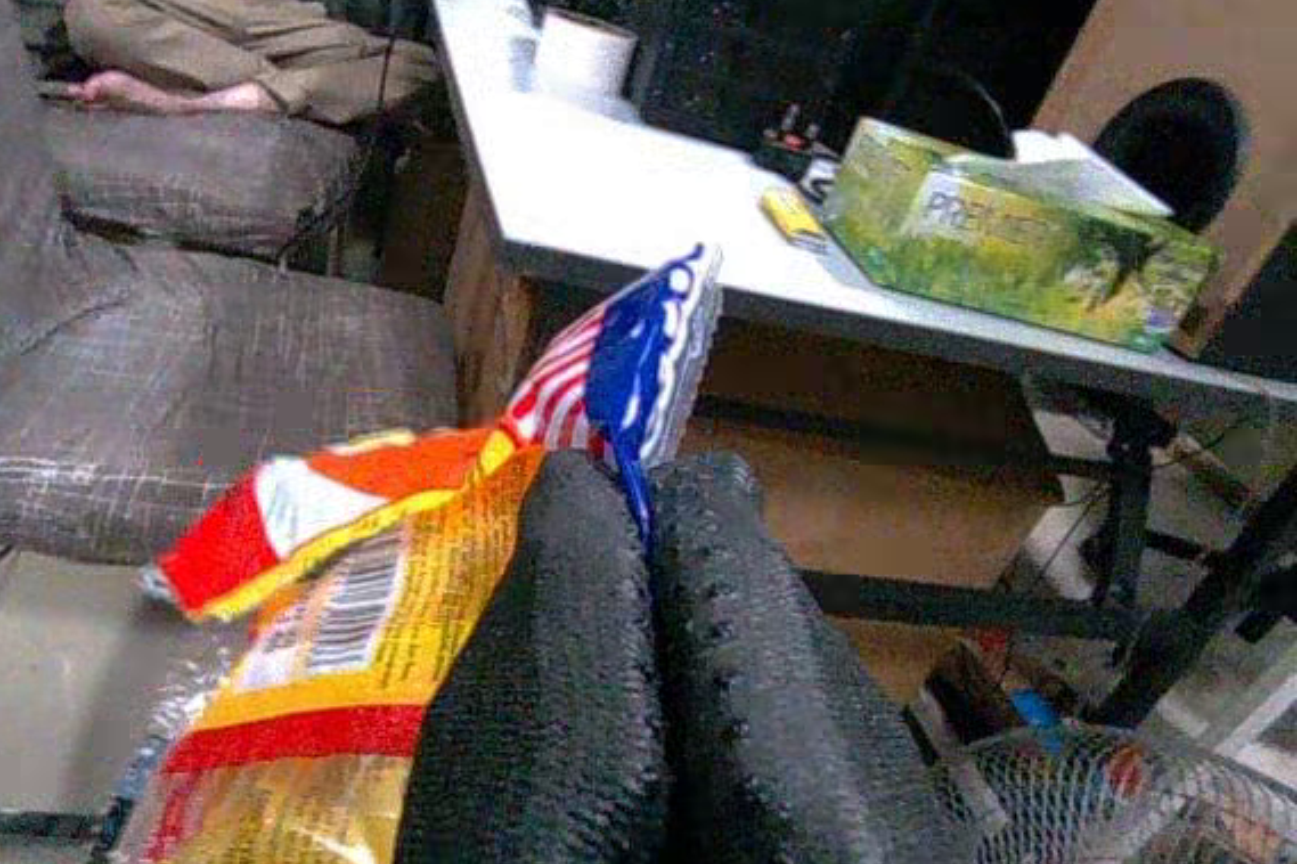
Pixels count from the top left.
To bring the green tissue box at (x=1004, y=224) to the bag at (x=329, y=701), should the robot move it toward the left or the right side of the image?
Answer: left
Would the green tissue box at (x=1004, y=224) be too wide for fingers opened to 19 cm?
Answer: no
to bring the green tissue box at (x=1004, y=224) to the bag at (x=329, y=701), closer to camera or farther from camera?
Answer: closer
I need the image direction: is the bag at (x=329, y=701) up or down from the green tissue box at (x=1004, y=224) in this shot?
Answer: down
